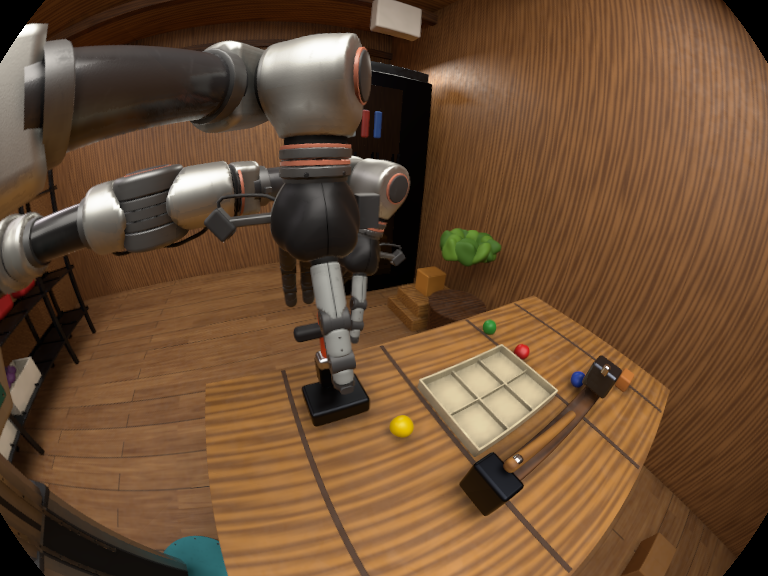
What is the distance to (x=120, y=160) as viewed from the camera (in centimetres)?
179.4

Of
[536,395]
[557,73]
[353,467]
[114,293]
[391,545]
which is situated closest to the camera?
[391,545]

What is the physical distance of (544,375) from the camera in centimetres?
69.2

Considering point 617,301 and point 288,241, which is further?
point 617,301

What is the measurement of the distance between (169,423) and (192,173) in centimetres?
177.1

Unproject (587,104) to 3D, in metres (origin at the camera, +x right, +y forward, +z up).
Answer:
(1.262, 1.039, 1.138)

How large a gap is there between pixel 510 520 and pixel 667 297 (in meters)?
1.480

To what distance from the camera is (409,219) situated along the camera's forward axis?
2665 mm

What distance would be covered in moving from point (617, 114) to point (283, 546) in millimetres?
2193

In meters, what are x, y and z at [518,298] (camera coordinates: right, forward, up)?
(1.063, 1.937, -0.083)

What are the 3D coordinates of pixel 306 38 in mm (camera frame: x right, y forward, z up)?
(-55, 126, 177)

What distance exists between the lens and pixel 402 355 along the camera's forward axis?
0.769m

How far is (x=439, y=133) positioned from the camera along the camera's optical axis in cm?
235.5

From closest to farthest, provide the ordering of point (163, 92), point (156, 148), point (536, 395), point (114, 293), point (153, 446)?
point (163, 92) < point (536, 395) < point (153, 446) < point (156, 148) < point (114, 293)

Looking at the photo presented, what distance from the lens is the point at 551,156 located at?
4.635ft

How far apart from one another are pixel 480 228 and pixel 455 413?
1.920 metres

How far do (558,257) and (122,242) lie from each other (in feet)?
6.641

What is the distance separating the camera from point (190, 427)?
3.899ft

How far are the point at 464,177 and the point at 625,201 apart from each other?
4.723 feet

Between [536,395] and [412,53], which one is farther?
[412,53]

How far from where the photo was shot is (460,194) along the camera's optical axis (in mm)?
2311

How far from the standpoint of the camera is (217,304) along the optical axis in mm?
2413

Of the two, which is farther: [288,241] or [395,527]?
[395,527]
